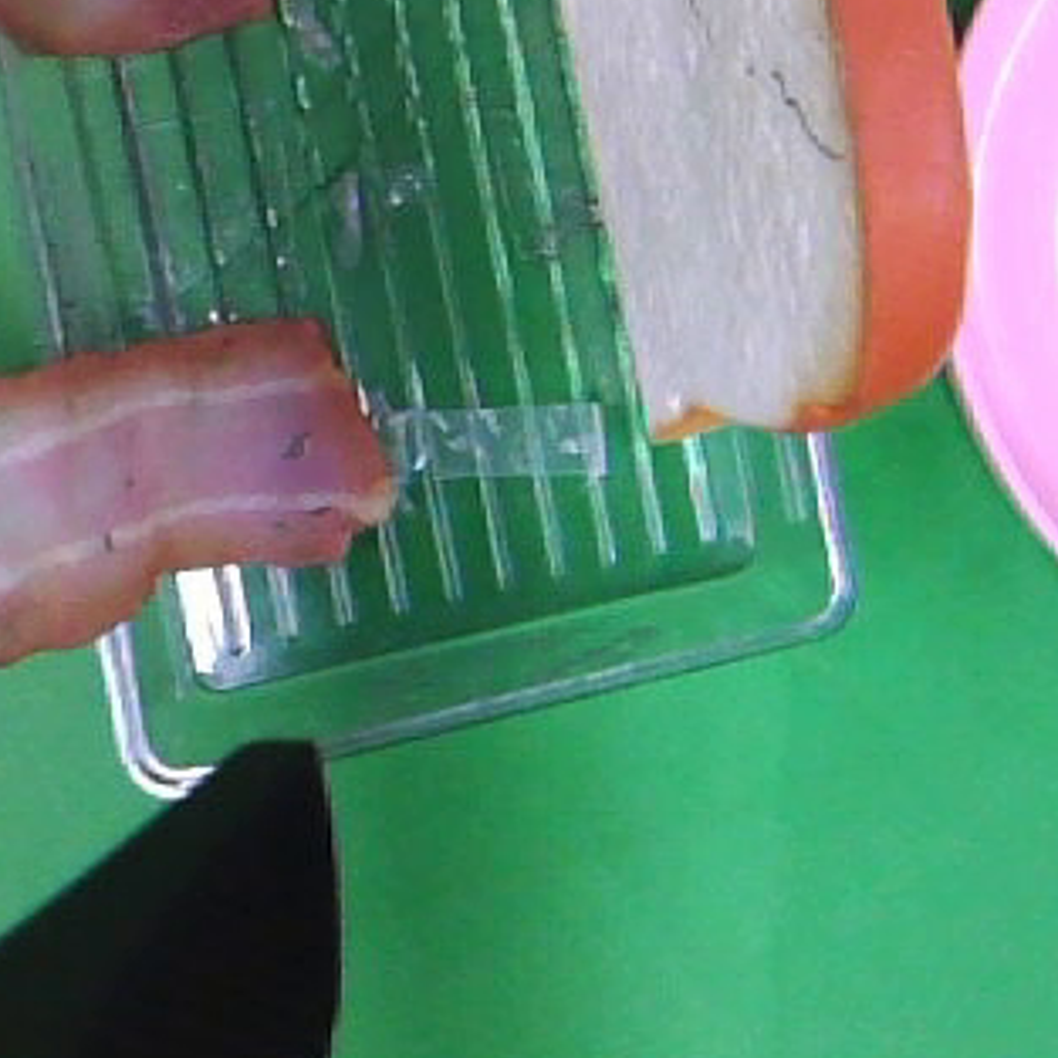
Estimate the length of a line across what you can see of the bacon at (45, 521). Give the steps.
Actual size ~ 4.4 cm
Edge pixels: (18, 377), (69, 643)
Size in pixels = sqrt((69 - 18)**2 + (643 - 377)**2) = 271 px
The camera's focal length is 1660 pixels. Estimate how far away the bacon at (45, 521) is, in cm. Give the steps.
Distance from the camera = focal length * actual size / size in pixels = 1660 * 4.4 / 271 = 27.0 cm
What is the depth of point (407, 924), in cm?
34.5
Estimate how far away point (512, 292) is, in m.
0.35
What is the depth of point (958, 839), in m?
0.38
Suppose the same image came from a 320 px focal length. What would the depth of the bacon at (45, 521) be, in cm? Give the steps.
Distance from the camera = focal length * actual size / size in pixels = 320 * 4.4 / 271 = 5.2 cm
